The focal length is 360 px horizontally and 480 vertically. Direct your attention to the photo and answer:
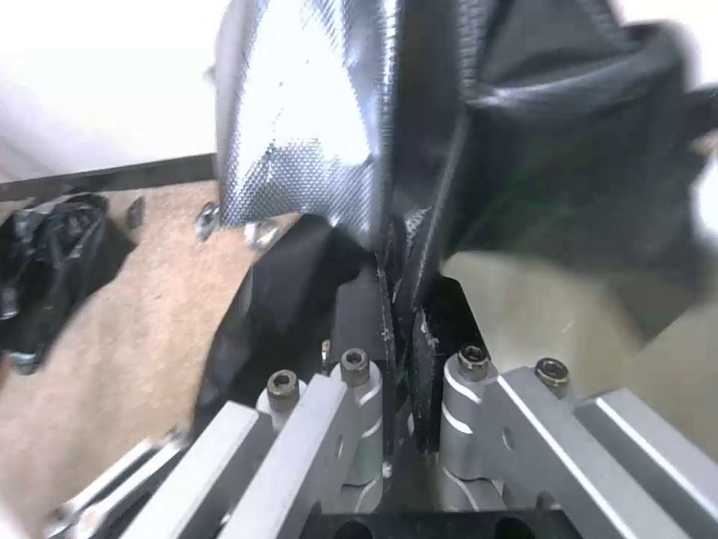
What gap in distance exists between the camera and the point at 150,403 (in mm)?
423

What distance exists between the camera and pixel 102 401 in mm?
442

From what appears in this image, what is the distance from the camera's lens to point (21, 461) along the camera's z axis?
17.53 inches

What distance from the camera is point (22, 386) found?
0.48 meters

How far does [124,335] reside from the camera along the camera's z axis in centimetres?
46.5

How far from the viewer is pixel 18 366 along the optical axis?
0.50 metres

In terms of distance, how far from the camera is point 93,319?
0.49m

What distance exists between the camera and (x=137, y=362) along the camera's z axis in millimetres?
446

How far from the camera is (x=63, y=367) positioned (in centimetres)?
47.8
